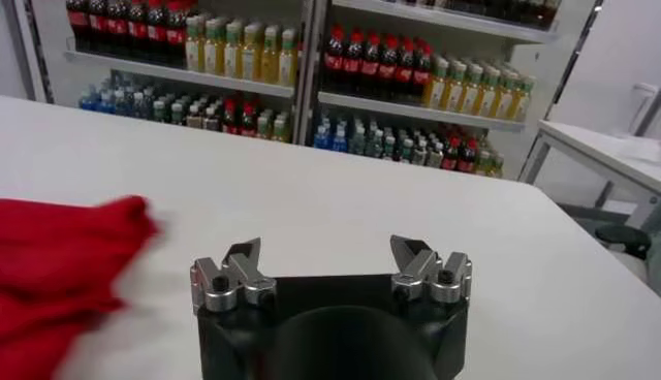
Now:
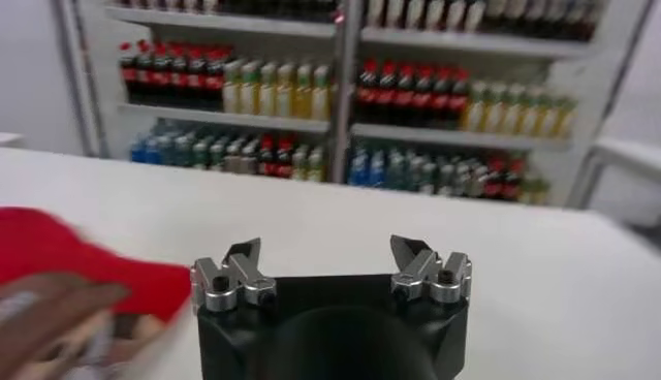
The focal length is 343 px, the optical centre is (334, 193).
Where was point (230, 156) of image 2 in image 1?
[191, 116]
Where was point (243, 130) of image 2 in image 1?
[205, 90]
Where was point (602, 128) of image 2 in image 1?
[550, 112]
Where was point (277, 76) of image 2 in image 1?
[243, 35]
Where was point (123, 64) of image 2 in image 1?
[72, 6]
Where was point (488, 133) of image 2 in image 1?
[448, 110]
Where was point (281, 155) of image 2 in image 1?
[245, 118]
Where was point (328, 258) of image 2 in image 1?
[275, 210]
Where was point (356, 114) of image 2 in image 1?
[322, 82]
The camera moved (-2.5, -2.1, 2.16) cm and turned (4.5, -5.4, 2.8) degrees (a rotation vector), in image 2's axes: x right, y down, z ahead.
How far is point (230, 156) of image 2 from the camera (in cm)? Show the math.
Match in image 1: (191, 116)
Lens distortion: small
With the camera's turn undone = (191, 116) rotated by (-4.5, 5.4, -2.8) degrees = (226, 152)
Parallax in x = 226 - 230 = -4 px, too small to triangulate
Depth by eye ~ 146.0 cm
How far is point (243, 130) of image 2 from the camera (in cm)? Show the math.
Match in image 1: (205, 90)
Lens distortion: small
With the camera's turn undone = (205, 90) rotated by (-4.5, 5.4, -2.8) degrees = (239, 127)
Parallax in x = 239 - 243 = -4 px, too small to triangulate
Depth by eye ~ 166.7 cm
